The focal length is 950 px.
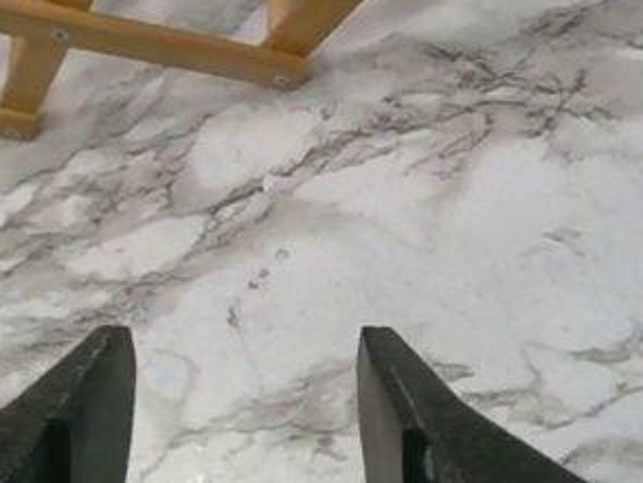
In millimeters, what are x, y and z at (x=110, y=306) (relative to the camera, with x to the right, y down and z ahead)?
(-102, 31, 456)

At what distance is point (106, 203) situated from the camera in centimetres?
47.5

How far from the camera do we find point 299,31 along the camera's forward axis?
42.9 cm

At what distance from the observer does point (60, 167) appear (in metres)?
0.49

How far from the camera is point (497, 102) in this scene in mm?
424

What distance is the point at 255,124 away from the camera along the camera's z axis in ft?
1.51

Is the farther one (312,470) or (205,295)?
(205,295)

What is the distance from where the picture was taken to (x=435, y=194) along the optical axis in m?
0.42

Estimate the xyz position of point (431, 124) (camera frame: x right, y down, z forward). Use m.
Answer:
(0.049, -0.053, 0.431)

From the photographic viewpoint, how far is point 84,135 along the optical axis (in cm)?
49.3

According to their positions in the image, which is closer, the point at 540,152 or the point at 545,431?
the point at 545,431

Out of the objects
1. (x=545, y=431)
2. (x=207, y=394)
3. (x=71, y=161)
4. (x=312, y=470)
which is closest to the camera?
(x=545, y=431)

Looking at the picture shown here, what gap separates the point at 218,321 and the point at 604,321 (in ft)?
0.55

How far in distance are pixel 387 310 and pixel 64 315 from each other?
16.2cm

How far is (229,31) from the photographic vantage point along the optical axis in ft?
1.59

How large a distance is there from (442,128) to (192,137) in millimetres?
126

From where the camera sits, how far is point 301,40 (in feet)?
1.43

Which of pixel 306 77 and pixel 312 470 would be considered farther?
pixel 306 77

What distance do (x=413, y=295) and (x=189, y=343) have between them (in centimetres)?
10.6

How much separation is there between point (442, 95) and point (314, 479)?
0.18 metres

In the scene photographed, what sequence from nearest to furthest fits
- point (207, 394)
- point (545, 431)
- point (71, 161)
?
point (545, 431) → point (207, 394) → point (71, 161)

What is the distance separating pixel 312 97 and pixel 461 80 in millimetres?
72

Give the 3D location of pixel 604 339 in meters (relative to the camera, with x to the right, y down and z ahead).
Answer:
(0.110, 0.038, 0.377)
